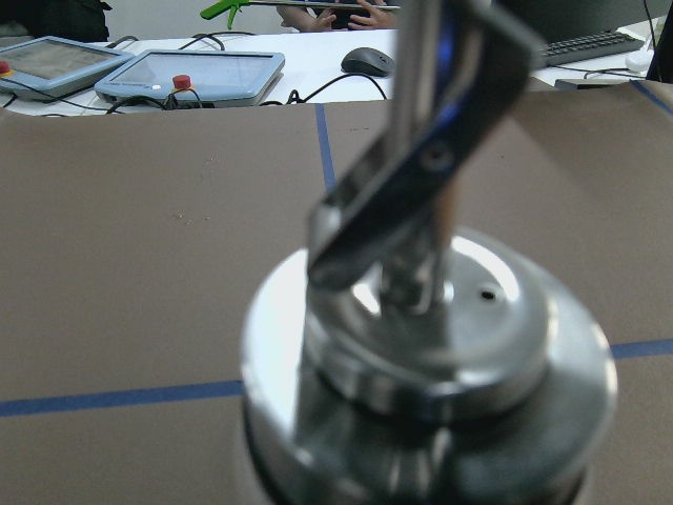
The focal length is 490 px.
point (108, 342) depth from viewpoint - 30.2 cm
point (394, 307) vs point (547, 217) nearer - Point (394, 307)
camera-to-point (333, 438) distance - 15.5 cm
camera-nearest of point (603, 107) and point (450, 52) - Point (450, 52)
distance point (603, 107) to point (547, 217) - 26.0 cm
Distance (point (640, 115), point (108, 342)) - 58.8 cm
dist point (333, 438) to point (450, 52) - 11.7 cm
